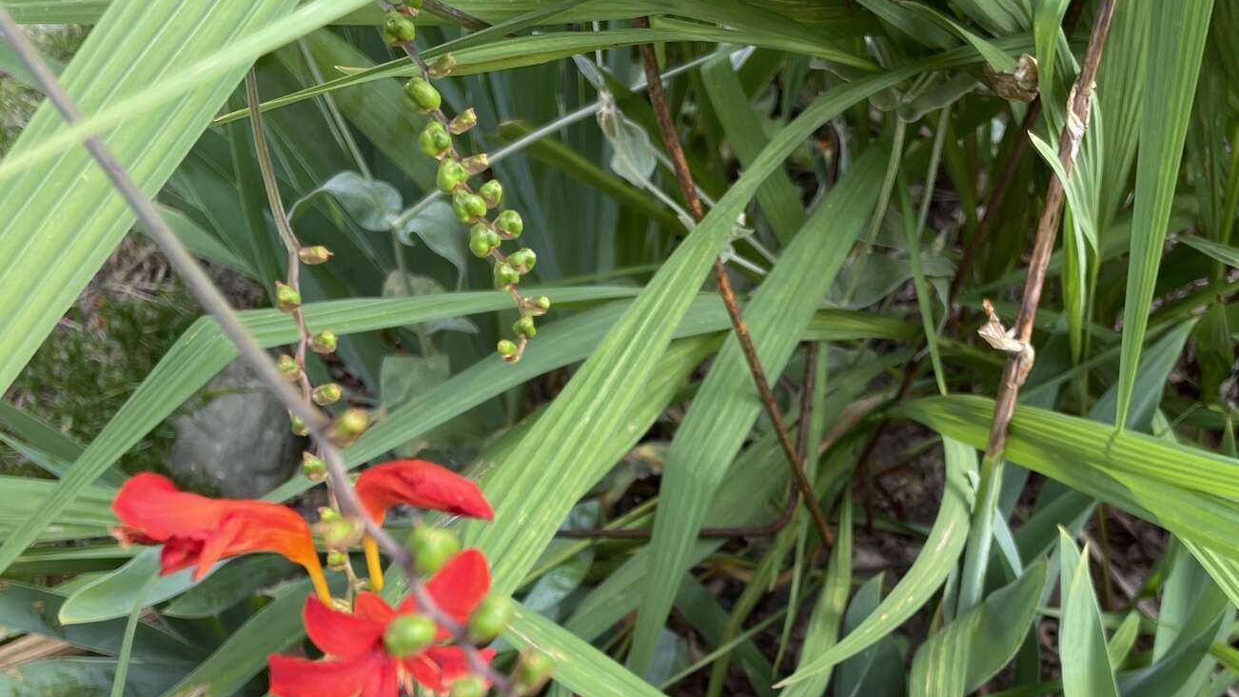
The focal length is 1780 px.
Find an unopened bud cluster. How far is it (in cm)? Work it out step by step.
Pixel: (462, 188)
Edge pixels: (396, 1), (533, 336)
Size in pixels = √((533 − 396)² + (336 − 1)²) = 362 px
Real size ≈ 11.6 cm
Distance = focal length × real size / size in pixels = 1780 × 11.6 / 362 = 57.0 cm
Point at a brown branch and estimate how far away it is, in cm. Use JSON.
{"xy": [698, 213], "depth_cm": 69.9}
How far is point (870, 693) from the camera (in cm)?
84.1
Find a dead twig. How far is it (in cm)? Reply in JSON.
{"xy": [1071, 137], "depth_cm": 60.1}
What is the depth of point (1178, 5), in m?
0.56
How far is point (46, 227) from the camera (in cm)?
42.8
